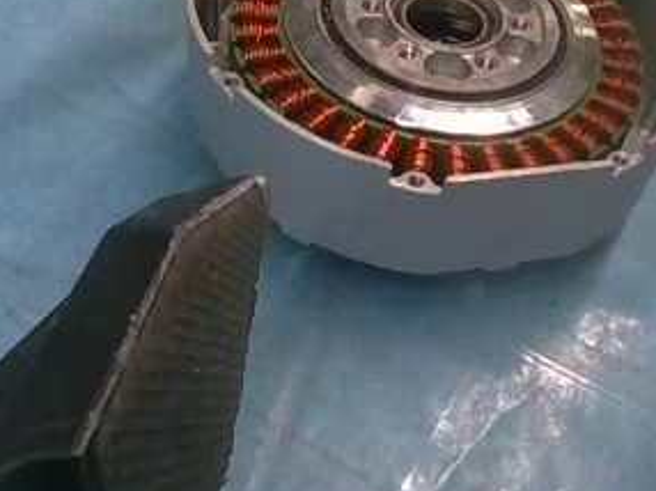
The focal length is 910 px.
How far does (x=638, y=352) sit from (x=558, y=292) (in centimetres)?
1.8

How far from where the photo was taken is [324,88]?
14.9cm

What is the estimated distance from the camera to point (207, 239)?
88 mm

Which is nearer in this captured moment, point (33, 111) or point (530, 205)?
point (530, 205)

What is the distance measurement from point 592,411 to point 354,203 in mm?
54

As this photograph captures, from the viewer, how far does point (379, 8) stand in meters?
0.160

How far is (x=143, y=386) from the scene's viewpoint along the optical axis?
72 mm

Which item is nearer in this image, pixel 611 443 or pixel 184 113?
pixel 611 443

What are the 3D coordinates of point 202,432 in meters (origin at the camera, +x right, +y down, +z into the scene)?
(-0.011, 0.017, 0.086)

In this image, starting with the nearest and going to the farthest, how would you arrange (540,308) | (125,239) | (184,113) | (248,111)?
(125,239) → (248,111) → (540,308) → (184,113)

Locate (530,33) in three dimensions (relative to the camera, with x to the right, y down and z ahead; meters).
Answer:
(0.037, -0.039, 0.160)

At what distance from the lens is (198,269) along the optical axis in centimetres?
8.5

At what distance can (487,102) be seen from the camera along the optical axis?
0.148m

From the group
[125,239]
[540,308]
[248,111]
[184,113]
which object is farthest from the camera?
[184,113]

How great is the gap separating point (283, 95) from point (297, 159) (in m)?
0.015

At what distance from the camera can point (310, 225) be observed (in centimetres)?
14.8

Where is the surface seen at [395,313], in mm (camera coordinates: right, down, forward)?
(12, 11, 158)

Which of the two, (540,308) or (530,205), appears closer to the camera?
(530,205)

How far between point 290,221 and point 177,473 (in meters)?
0.074

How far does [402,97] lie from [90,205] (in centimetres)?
6.0

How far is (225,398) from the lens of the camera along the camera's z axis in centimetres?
9.4

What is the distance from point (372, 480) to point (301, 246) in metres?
0.044

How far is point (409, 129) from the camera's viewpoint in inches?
5.70
